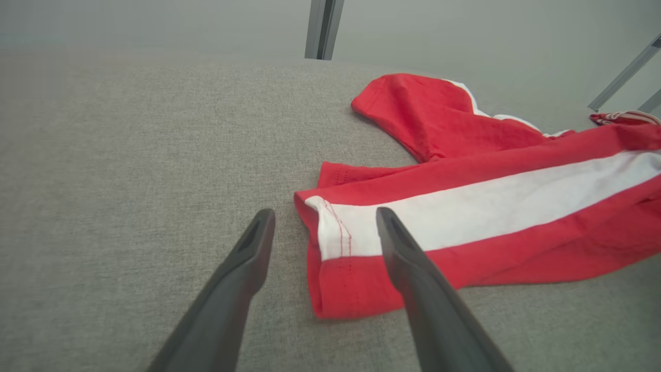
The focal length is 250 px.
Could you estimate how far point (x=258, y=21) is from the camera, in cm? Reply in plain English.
Point (x=258, y=21) has a depth from the camera of 53.3 centimetres.
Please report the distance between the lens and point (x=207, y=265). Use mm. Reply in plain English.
Measured from the camera, point (x=207, y=265) is 132 millimetres away.
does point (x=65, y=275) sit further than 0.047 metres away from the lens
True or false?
True.
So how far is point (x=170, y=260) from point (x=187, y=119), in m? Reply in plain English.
Between point (x=170, y=260) and point (x=187, y=119), the distance is 0.118 metres.
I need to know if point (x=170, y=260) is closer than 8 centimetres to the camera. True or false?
False.
